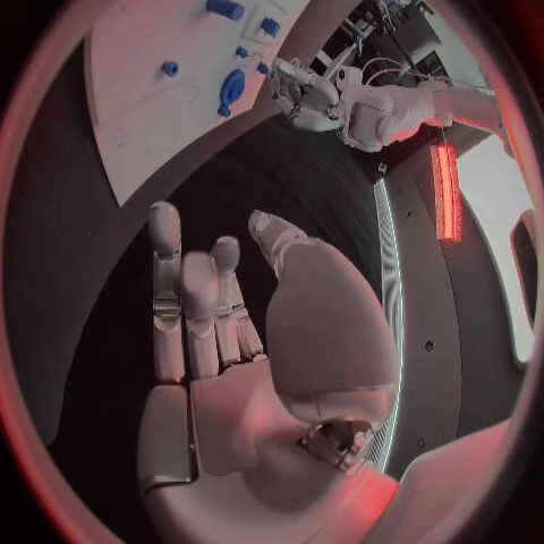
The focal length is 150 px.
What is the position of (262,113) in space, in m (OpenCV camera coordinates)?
(-0.021, -0.473, 0.452)

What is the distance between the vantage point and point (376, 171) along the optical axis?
2.191m

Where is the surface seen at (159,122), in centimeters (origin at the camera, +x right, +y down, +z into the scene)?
(-13.9, -15.3, 12.8)

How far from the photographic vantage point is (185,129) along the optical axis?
0.610 feet

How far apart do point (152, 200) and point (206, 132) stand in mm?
153

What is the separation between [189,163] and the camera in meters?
0.288

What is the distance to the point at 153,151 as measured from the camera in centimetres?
15.3

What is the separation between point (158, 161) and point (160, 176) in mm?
51

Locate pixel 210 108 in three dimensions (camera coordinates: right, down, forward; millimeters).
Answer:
(-104, -235, 201)

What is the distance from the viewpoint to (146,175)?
16.9 cm

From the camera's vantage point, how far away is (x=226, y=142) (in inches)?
15.14

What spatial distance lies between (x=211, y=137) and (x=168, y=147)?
16.1cm

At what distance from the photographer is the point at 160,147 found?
0.532ft

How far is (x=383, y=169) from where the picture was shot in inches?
82.25

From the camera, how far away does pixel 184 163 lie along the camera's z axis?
26.8 centimetres
